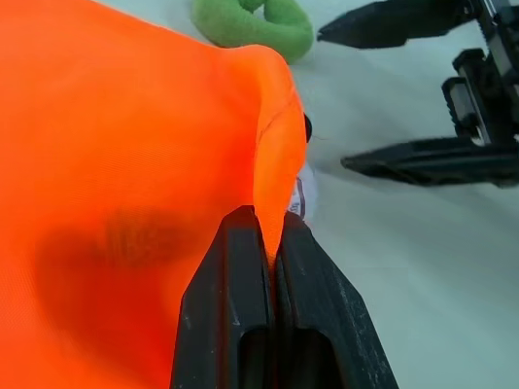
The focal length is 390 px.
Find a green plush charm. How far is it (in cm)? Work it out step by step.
Position in the image: (224, 5)
Edges: (194, 0), (312, 29)
Apparent size = sqrt((312 - 194)^2 + (29 - 0)^2) = 122 px
Physical size: about 7.6 cm
Distance = focal length * physical size / apparent size = 390 * 7.6 / 122 = 24.3 cm
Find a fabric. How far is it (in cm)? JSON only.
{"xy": [28, 301], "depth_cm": 9.6}
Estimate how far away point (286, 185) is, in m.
0.085
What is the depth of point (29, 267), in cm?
9.9
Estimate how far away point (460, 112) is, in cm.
19.1
